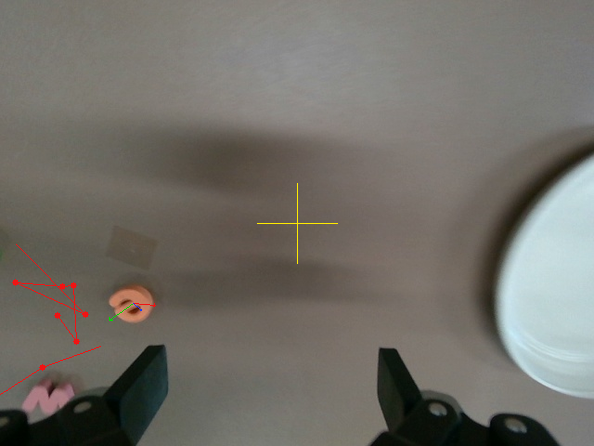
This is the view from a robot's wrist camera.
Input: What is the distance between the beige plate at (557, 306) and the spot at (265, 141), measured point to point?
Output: 24.3 cm.
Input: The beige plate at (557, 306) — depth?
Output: 26.4 cm.
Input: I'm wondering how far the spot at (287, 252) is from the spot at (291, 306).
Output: 4.2 cm.
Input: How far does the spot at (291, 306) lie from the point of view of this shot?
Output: 25.8 cm.
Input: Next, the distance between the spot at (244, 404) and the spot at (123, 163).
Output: 20.0 cm.
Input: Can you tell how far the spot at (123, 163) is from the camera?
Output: 22.1 cm.
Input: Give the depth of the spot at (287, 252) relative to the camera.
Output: 24.5 cm.
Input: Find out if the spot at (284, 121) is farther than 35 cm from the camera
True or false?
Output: False.
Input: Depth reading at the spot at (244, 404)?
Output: 28.2 cm.
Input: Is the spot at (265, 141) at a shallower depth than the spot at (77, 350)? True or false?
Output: True.
